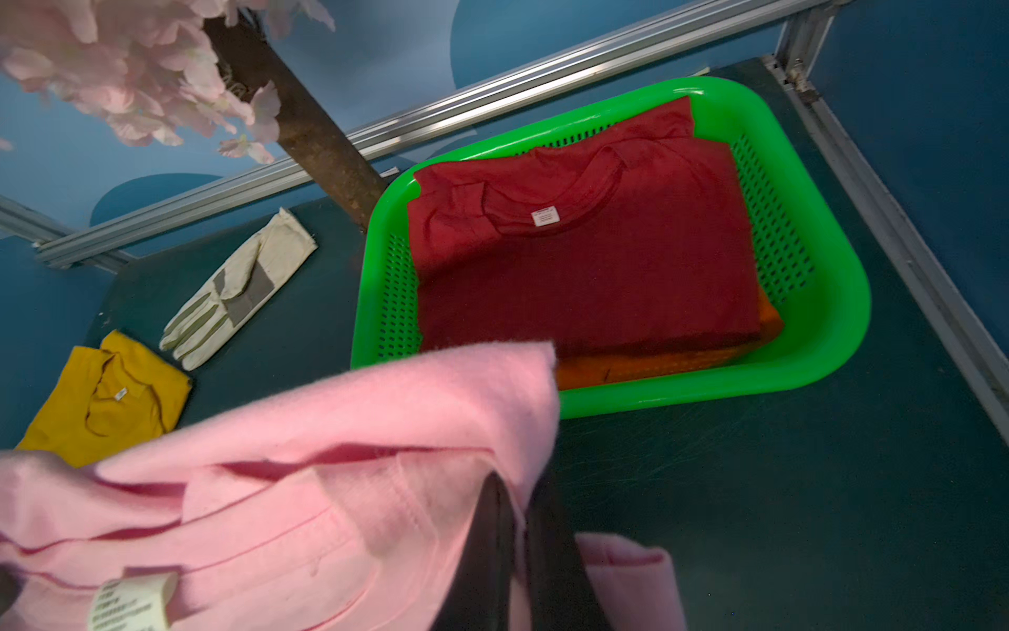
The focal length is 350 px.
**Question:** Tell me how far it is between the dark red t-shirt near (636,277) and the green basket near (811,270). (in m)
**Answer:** ~0.122 meters

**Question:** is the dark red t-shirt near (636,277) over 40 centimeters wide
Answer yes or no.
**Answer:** no

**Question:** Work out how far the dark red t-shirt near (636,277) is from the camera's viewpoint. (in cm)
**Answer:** ~32.5 centimeters

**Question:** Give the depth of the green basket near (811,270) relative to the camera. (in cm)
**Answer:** ~24.2 centimeters

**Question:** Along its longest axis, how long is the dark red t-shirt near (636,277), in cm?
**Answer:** ~31.4 centimeters

